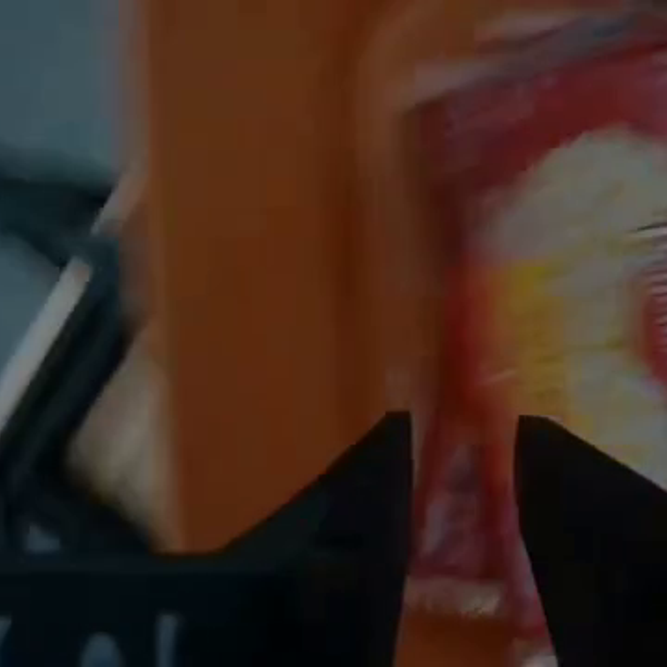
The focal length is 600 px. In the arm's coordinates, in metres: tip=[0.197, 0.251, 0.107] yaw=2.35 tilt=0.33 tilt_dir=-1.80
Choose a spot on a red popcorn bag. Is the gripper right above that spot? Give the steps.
Red popcorn bag: pixel (654, 317)
Spot straight below the gripper: (497, 390)
Gap right in the image ≈ 0.042 m
Gap up in the image ≈ 0.021 m
Image right, in the arm's axes = (cos(yaw), sin(yaw)) = (cos(2.35), sin(2.35)) = (-0.703, 0.711)
Image up, in the arm's axes = (-sin(yaw), cos(yaw)) = (-0.711, -0.703)
Move = gap right · image right + gap up · image up = 0.042 · (-0.703, 0.711) + 0.021 · (-0.711, -0.703) = (-0.044, 0.015) m
New position = tip + move = (0.197, 0.251) + (-0.044, 0.015) = (0.153, 0.266) m
Distance to move = √((-0.044)² + 0.015²) = 0.046 m
Lined up (within 0.02 m)? 0.046 ≥ 0.02, so no
